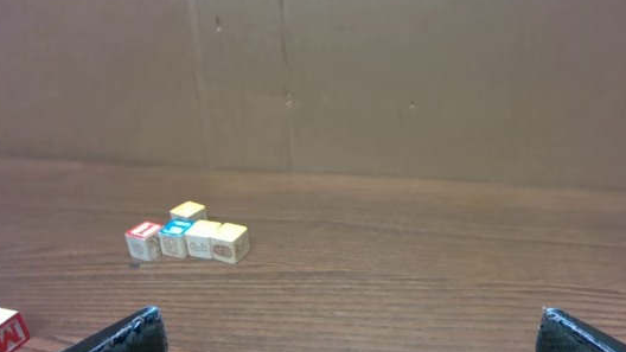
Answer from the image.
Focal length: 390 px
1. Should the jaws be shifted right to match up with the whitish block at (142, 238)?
no
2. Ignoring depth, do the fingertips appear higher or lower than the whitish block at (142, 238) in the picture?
In the picture, the fingertips appear lower than the whitish block at (142, 238).
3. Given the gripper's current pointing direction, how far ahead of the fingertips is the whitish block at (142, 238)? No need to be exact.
Around 28 cm to go.
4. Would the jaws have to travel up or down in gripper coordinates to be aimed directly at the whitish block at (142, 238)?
It's down in the gripper's frame.
